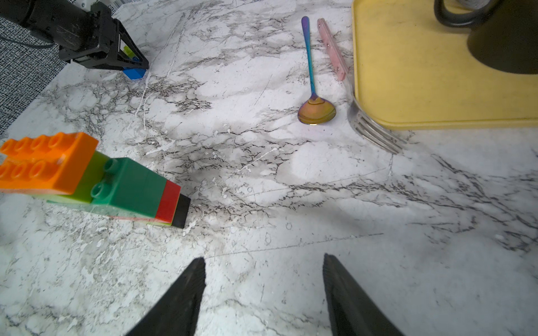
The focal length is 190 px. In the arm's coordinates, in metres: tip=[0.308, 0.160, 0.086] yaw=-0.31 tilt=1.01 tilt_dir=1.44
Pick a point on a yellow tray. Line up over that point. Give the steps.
Yellow tray: at (424, 86)
Spot straight below the gripper: (288, 273)
Offset right in the image ~ 0.152 m
Offset up in the image ~ 0.156 m
Image right, in the arm's axes = (cos(yaw), sin(yaw)) = (cos(-0.31), sin(-0.31)) = (0.952, -0.305)
Image up, in the arm's axes = (-sin(yaw), cos(yaw)) = (0.305, 0.952)
Move = offset right * image right + offset up * image up = 0.152 * (0.952, -0.305) + 0.156 * (0.305, 0.952) = (0.192, 0.102) m
New position = tip + move = (0.308, 0.160) + (0.192, 0.102) = (0.500, 0.262) m
Distance to move = sqrt(0.192**2 + 0.102**2) = 0.217 m
Lined up before moving (within 0.02 m)? 0.217 >= 0.02, so no
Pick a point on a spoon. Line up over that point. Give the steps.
Spoon: at (316, 112)
Spot straight below the gripper: (288, 273)
Offset right in the image ~ 0.043 m
Offset up in the image ~ 0.139 m
Image right, in the arm's axes = (cos(yaw), sin(yaw)) = (cos(-0.31), sin(-0.31)) = (0.952, -0.305)
Image up, in the arm's axes = (-sin(yaw), cos(yaw)) = (0.305, 0.952)
Move = offset right * image right + offset up * image up = 0.043 * (0.952, -0.305) + 0.139 * (0.305, 0.952) = (0.083, 0.119) m
New position = tip + move = (0.308, 0.160) + (0.083, 0.119) = (0.391, 0.279) m
Distance to move = sqrt(0.083**2 + 0.119**2) = 0.145 m
Lined up before moving (within 0.02 m)? 0.145 >= 0.02, so no
